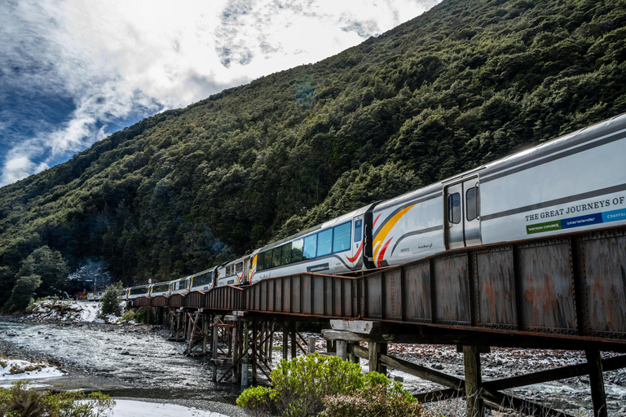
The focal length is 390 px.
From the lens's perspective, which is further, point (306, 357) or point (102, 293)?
point (102, 293)

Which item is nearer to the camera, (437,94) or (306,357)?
(306,357)

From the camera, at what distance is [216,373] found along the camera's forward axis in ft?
64.9

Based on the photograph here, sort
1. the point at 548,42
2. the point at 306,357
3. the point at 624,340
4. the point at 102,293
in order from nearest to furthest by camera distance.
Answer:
the point at 624,340, the point at 306,357, the point at 548,42, the point at 102,293

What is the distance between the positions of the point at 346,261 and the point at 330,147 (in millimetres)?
47584

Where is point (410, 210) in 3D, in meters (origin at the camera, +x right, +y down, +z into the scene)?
(2.82, 0.06, 11.33)

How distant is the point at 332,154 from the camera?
5922cm

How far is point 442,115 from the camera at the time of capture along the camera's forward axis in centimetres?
4888

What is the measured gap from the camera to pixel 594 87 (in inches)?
1447

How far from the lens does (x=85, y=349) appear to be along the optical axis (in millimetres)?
29312

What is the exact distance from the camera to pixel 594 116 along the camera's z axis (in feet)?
110

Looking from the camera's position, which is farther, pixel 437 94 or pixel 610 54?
pixel 437 94

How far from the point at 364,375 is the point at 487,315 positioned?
241 centimetres

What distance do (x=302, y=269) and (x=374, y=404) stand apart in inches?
484

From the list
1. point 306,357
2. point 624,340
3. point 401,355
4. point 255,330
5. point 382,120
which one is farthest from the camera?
point 382,120

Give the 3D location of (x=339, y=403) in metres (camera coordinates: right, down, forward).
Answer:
(0.36, 2.64, 5.27)

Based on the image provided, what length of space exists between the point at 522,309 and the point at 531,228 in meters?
3.01

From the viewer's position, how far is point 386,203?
12820 mm

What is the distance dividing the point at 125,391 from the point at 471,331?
1498cm

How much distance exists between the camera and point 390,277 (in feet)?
26.9

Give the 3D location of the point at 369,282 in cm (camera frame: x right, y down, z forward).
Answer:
(131, 171, 905)

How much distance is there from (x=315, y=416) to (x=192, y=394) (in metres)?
12.0

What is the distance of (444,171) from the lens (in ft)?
136
